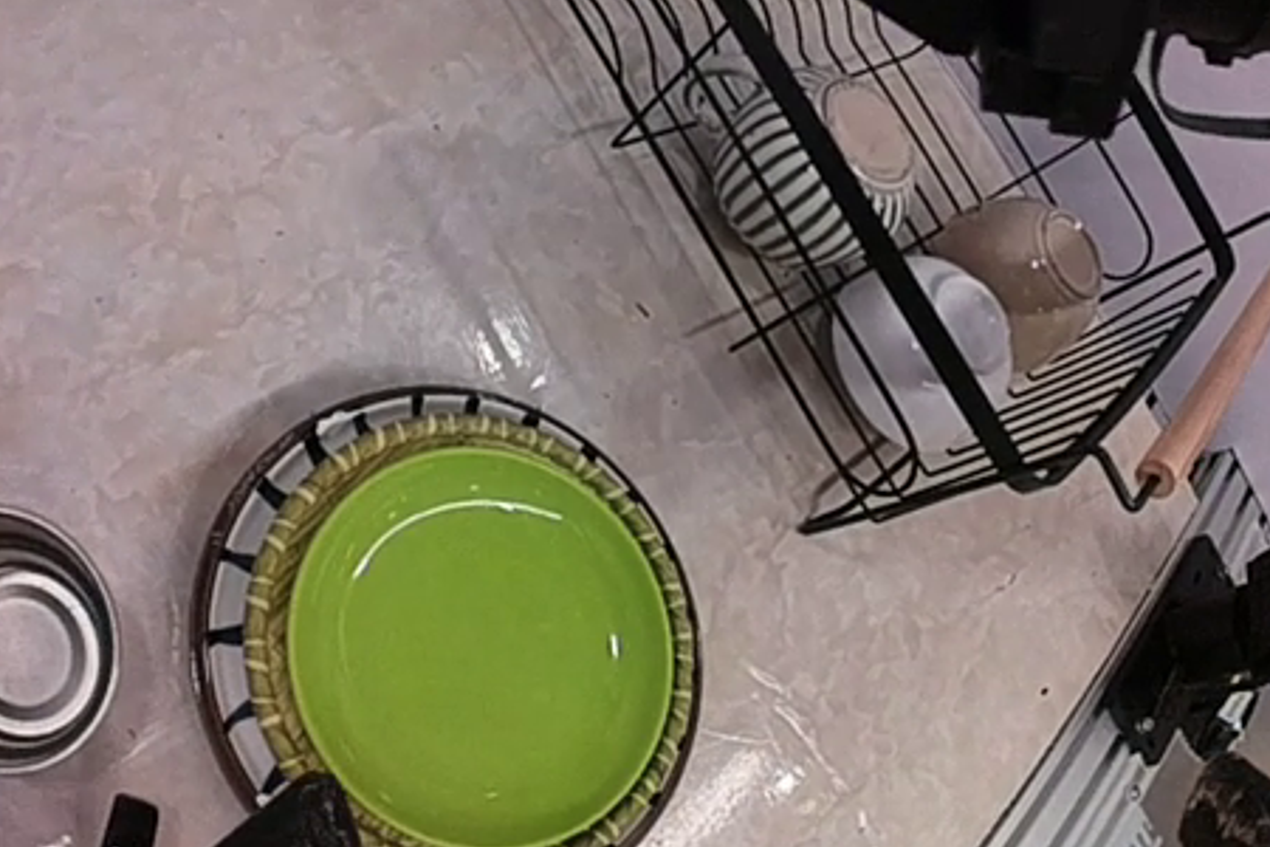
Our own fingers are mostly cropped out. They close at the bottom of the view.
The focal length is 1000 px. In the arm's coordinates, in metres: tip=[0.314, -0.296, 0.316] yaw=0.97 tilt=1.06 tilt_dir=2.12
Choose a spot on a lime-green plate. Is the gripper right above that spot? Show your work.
Lime-green plate: at (481, 628)
Spot straight below the gripper: (290, 784)
Offset right in the image ≈ 0.062 m
Offset up in the image ≈ 0.065 m
Image right, in the arm's axes = (cos(yaw), sin(yaw)) = (cos(0.97), sin(0.97)) = (0.565, 0.825)
Image up, in the arm's axes = (-sin(yaw), cos(yaw)) = (-0.825, 0.565)
Move = offset right × image right + offset up × image up = 0.062 × (0.565, 0.825) + 0.065 × (-0.825, 0.565) = (-0.019, 0.088) m
Goal = tip + move = (0.314, -0.296) + (-0.019, 0.088) = (0.295, -0.208) m
Distance to move = √((-0.019)² + 0.088²) = 0.090 m
Lined up (within 0.02 m)? 0.090 ≥ 0.02, so no
